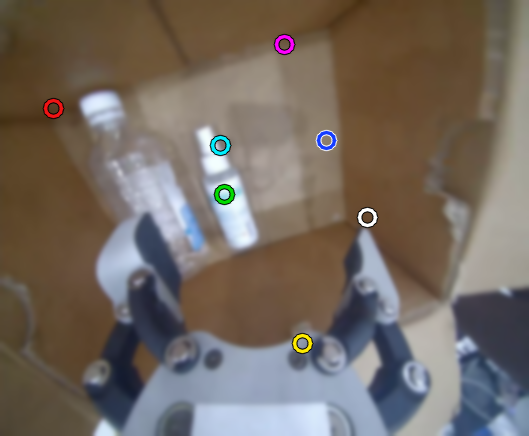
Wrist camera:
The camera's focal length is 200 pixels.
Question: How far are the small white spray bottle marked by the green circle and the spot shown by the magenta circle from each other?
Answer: About 156 mm

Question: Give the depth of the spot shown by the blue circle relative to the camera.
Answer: About 230 mm

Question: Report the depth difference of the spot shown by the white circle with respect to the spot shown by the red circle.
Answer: About 75 mm

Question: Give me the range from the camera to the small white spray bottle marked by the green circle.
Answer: About 197 mm

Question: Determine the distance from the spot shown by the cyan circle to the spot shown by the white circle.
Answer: About 185 mm

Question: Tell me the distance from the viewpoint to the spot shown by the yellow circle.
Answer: About 61 mm

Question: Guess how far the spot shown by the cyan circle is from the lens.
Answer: About 217 mm

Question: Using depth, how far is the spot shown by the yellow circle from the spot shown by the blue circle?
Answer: About 225 mm

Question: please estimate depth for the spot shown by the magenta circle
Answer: About 183 mm

